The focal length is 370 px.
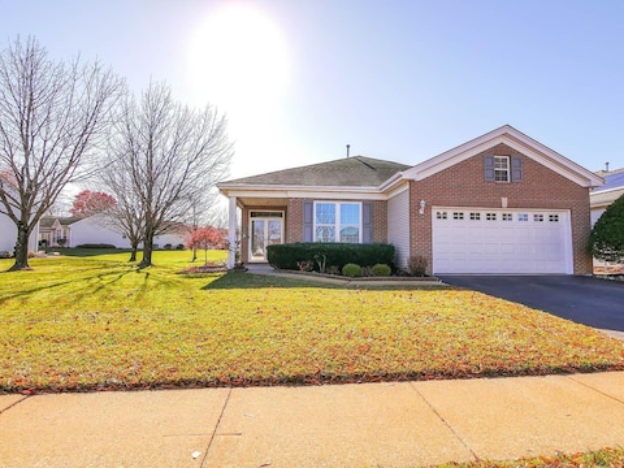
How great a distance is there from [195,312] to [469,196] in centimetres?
1004

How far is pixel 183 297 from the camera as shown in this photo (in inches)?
349

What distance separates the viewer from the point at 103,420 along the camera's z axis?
10.6ft

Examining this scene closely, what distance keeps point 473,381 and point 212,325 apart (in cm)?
395

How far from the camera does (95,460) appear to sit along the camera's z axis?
263cm

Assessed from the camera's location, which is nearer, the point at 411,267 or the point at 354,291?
the point at 354,291

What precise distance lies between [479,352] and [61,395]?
462 centimetres

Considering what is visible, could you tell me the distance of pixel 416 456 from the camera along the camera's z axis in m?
2.56

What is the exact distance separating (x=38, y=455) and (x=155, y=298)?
20.8 feet

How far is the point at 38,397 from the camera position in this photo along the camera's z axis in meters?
3.73

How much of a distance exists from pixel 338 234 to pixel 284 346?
411 inches

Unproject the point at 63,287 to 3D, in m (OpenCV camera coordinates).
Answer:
(-6.66, 1.45, 10.55)

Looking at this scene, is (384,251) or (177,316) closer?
(177,316)

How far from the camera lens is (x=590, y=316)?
687cm

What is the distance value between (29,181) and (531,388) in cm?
1853

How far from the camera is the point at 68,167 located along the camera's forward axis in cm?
1609

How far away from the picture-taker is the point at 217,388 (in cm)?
389

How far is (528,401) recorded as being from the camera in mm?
3434

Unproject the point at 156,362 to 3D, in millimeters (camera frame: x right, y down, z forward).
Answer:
(-1800, 1497, 4505)

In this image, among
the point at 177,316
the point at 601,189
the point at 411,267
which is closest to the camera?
the point at 177,316

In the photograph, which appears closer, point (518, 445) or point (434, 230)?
point (518, 445)

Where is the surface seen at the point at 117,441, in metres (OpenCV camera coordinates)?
(-1.43, 1.54, 2.88)

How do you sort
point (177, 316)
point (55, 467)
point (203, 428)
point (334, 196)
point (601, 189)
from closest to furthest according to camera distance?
point (55, 467)
point (203, 428)
point (177, 316)
point (334, 196)
point (601, 189)
